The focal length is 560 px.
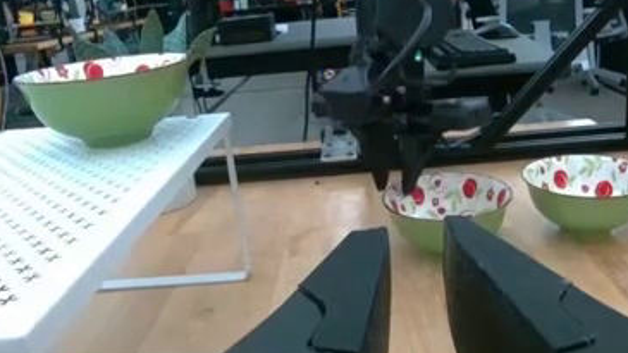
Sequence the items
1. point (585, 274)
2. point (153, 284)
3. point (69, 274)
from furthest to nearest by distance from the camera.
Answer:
point (153, 284) > point (585, 274) > point (69, 274)

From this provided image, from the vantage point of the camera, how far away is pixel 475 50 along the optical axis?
3.251ft

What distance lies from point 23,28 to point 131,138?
12.994 feet

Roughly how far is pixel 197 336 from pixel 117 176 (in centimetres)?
16.7

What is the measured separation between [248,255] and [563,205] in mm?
295

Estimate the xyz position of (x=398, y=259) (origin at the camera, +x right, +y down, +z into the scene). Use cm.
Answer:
(7.8, 7.5, 51.3)

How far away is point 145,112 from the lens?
388 millimetres

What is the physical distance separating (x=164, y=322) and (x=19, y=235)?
0.22m

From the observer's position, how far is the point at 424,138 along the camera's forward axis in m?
0.52

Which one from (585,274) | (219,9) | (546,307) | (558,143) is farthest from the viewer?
(219,9)

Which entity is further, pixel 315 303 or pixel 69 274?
pixel 69 274

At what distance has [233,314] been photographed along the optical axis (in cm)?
46.8

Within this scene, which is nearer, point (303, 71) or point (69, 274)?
point (69, 274)

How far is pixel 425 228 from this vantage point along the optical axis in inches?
19.31

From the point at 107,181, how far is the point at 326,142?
0.51 metres

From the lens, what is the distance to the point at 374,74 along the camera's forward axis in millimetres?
462

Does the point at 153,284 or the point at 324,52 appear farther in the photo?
the point at 324,52

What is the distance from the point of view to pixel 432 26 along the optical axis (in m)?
0.43

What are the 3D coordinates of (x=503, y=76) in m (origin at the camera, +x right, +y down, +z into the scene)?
(0.333, -0.175, 0.948)

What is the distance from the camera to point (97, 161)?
374mm

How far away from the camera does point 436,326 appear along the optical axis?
0.41m

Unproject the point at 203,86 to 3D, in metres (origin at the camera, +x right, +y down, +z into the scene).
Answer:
(-0.237, -0.195, 1.219)

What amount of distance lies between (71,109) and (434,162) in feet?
1.61
